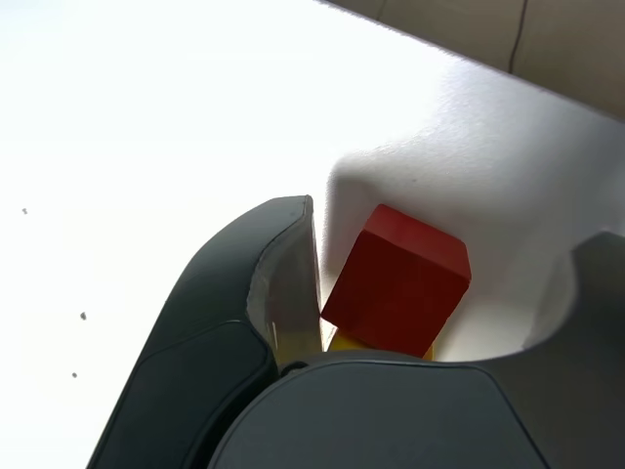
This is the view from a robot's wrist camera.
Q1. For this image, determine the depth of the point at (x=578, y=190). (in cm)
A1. 14.0

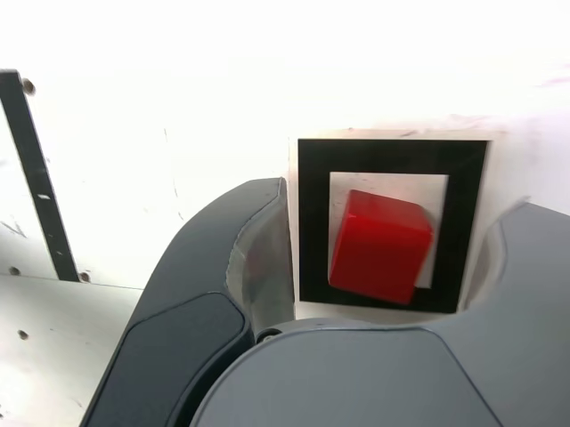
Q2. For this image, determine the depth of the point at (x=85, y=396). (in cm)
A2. 31.4

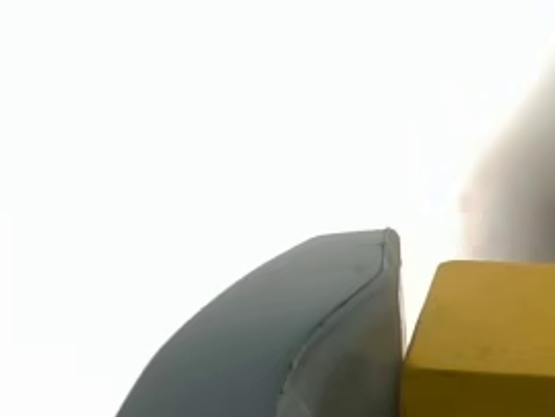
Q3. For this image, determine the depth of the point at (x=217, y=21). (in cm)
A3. 22.7

